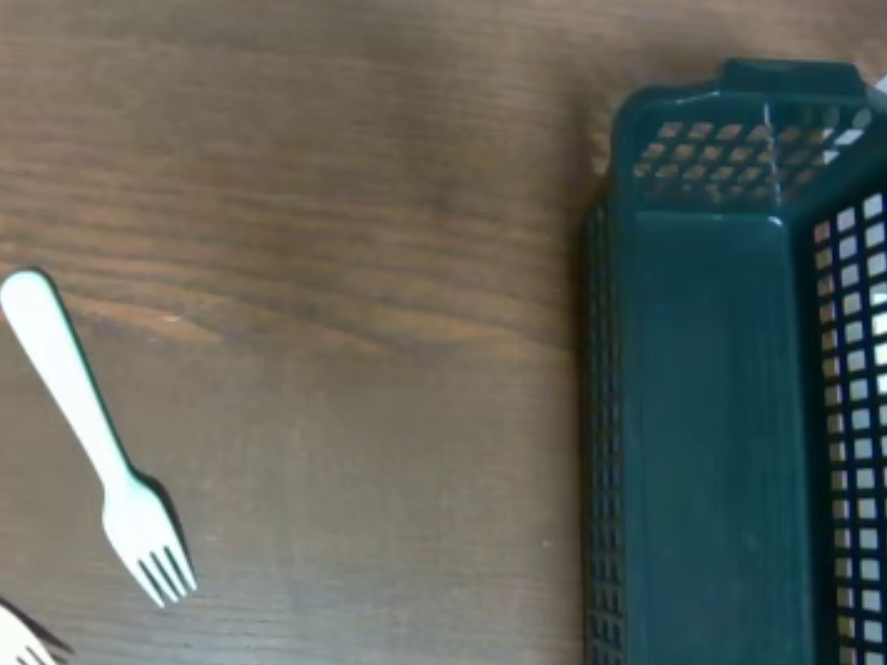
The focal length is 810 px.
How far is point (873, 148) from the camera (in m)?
0.316
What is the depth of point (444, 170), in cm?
37.7
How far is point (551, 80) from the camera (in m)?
0.385
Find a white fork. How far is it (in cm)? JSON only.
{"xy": [135, 519], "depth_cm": 34.5}
